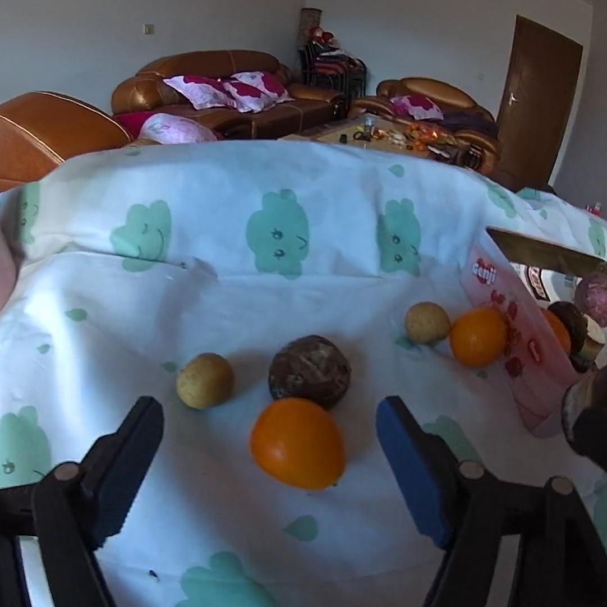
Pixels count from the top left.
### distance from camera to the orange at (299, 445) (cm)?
11.8 cm

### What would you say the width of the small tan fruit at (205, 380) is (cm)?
2.7 cm

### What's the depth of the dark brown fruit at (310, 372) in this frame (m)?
0.150 m

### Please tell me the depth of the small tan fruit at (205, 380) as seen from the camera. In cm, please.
14.5 cm

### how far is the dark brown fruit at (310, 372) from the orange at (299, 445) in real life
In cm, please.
3.9 cm

